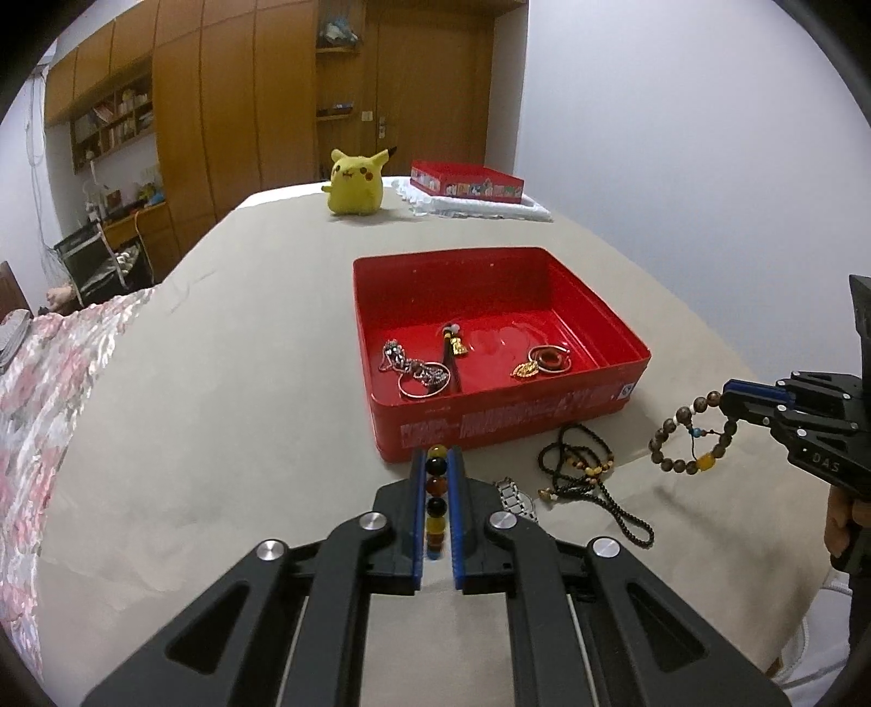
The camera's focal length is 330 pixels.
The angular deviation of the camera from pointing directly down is 50°.
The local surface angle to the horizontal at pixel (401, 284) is 82°.
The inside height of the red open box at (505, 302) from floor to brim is 2.5 inches.
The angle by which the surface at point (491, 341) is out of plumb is 89°.
